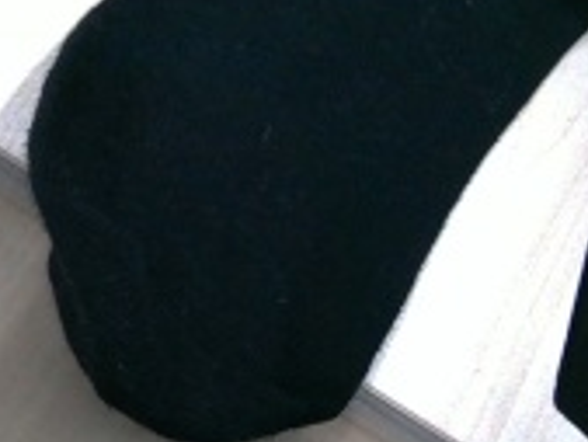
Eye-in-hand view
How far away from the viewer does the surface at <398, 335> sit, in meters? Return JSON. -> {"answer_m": 0.156}
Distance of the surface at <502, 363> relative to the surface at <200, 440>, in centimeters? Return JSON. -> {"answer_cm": 6.5}
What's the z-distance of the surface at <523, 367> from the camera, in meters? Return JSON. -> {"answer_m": 0.164}
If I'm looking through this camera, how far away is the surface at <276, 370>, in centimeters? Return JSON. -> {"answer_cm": 14.3}
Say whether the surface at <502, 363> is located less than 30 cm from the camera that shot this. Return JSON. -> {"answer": true}
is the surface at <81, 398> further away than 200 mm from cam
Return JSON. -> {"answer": false}
